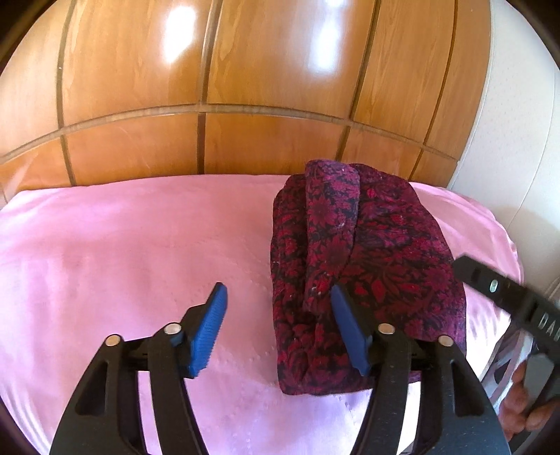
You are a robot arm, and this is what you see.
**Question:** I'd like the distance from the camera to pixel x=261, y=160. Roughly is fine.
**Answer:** 48 cm

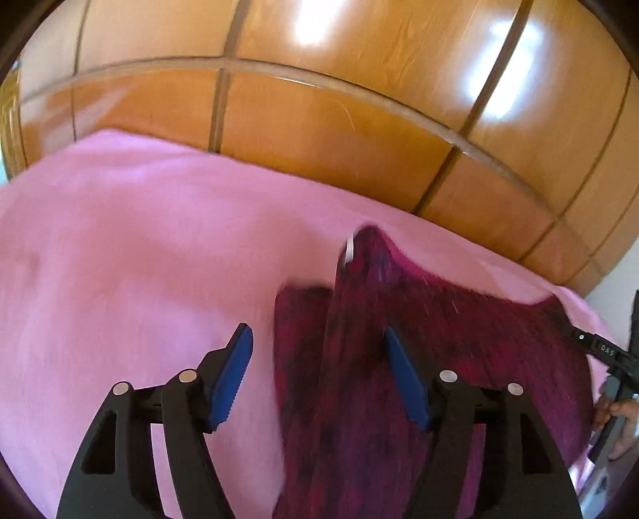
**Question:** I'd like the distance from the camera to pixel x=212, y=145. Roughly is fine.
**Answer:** 34 cm

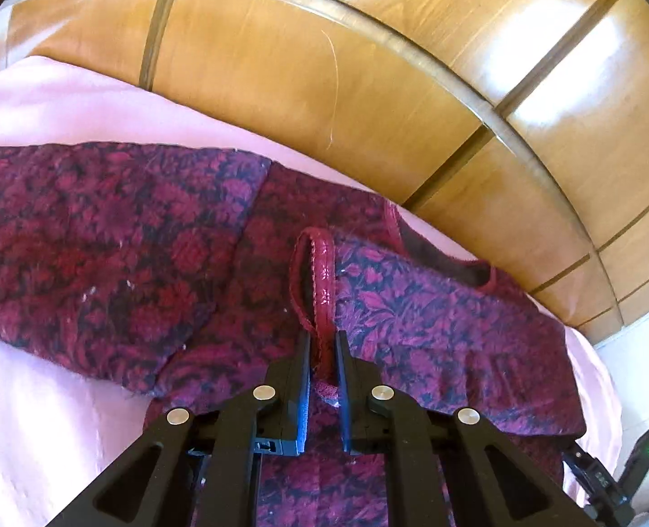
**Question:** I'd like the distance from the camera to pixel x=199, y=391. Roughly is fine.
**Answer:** 10 cm

